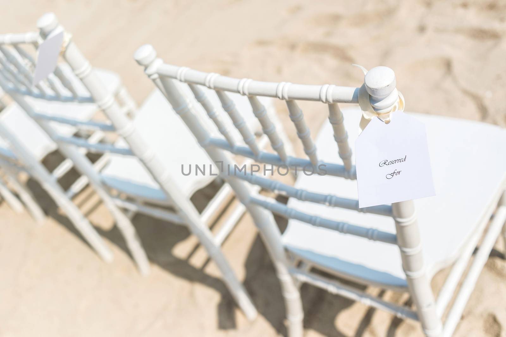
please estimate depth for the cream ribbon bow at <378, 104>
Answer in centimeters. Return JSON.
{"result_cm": 69.5}
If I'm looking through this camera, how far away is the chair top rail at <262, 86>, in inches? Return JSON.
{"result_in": 30.9}
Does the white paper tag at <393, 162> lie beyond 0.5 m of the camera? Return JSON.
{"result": true}
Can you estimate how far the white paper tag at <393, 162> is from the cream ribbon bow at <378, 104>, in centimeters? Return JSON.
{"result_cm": 6.6}
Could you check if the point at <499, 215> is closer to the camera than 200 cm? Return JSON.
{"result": true}
